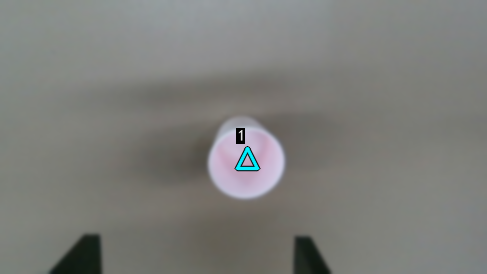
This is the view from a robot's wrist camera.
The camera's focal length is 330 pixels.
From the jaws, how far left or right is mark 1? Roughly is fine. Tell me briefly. 4 cm right, more or less.
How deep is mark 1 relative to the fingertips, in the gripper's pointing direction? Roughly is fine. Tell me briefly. Roughly 24 cm ahead of the tips.
